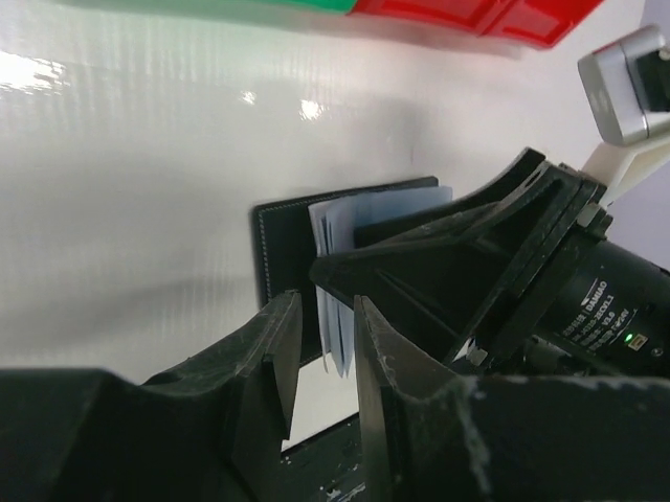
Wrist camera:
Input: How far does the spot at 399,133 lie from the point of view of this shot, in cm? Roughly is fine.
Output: approx. 28 cm
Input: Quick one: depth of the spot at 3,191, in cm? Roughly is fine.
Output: approx. 14 cm
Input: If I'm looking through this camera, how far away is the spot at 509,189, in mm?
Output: approx. 224 mm
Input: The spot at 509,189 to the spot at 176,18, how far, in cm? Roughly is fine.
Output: approx. 18 cm
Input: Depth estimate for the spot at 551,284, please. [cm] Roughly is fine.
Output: approx. 17 cm
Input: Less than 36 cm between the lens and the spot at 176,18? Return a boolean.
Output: true
